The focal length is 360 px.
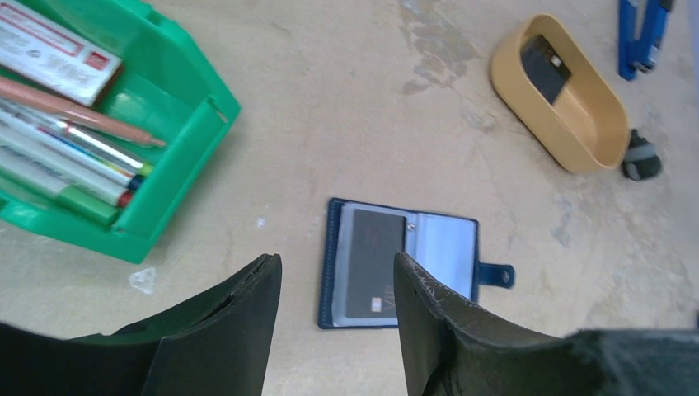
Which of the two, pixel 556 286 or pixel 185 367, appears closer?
pixel 185 367

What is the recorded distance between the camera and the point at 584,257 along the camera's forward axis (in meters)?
0.42

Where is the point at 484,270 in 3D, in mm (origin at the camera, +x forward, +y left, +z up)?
(337, -123, -65)

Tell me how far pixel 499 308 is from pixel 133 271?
32.1 cm

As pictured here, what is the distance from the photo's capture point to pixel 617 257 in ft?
1.46

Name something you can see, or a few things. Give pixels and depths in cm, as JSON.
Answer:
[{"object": "bin", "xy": [177, 157], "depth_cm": 21.1}, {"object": "tray", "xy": [579, 153], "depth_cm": 38.3}, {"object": "table", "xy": [330, 108], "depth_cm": 30.4}]

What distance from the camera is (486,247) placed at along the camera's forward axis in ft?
1.17

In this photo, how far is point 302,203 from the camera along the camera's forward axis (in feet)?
0.93

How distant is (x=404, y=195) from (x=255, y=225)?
0.444ft

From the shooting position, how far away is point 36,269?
0.21m

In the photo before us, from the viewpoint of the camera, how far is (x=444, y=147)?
35.1cm

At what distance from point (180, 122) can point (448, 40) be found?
0.913 feet

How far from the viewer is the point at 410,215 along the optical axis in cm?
31.2

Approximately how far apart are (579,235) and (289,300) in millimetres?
354

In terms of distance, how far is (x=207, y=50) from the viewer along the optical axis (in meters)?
0.27

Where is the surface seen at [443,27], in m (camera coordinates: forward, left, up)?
(0.371, -0.093, 0.183)

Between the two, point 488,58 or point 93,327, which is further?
point 488,58
